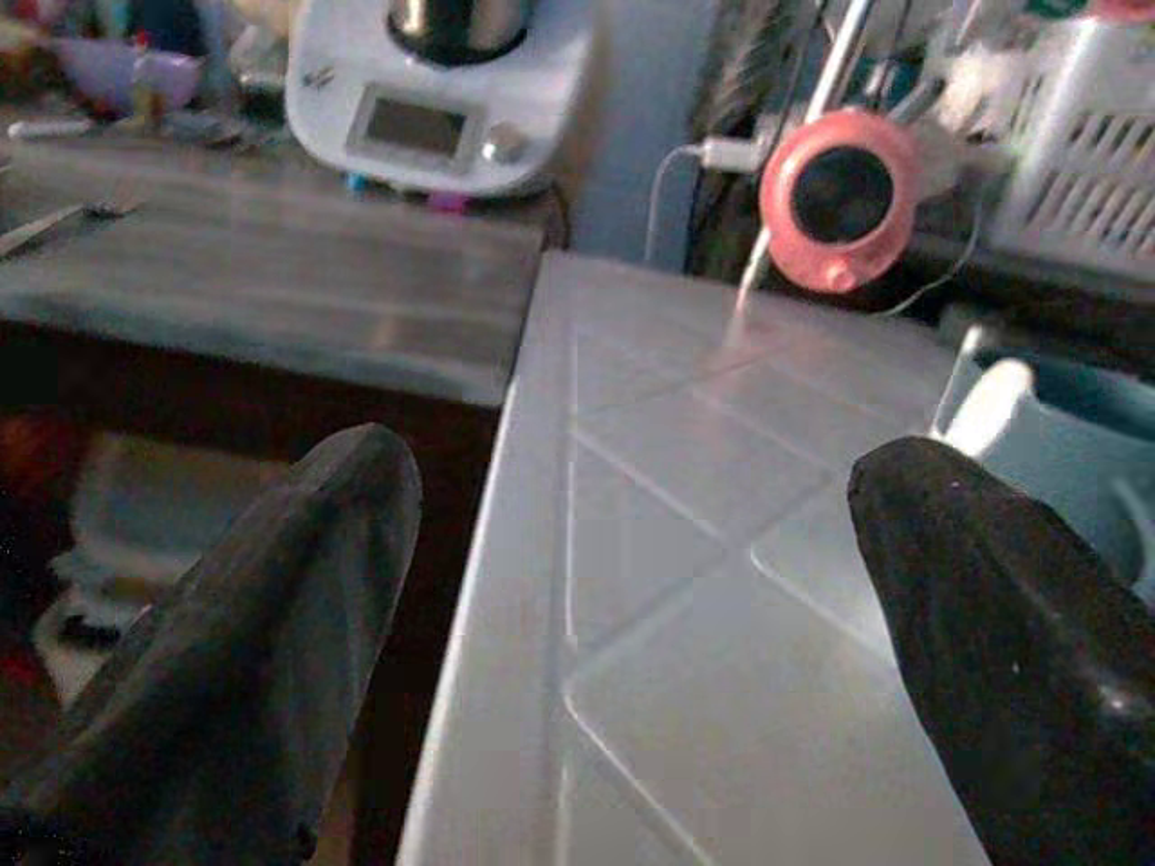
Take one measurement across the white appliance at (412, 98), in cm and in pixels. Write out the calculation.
Physical size ≈ 29.0 cm
Opposite edges: (287, 98), (578, 98)
Apparent size = 578 − 287 = 291 px
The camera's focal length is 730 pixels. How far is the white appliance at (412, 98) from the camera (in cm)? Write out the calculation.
Depth = focal length × physical size / apparent size = 730 × 29.0 / 291 = 72.7 cm
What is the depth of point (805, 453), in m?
0.370
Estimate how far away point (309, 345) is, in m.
0.377
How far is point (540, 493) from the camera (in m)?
0.284
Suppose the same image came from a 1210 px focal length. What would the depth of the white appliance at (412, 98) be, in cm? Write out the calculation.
Depth = focal length × physical size / apparent size = 1210 × 29.0 / 291 = 120.6 cm
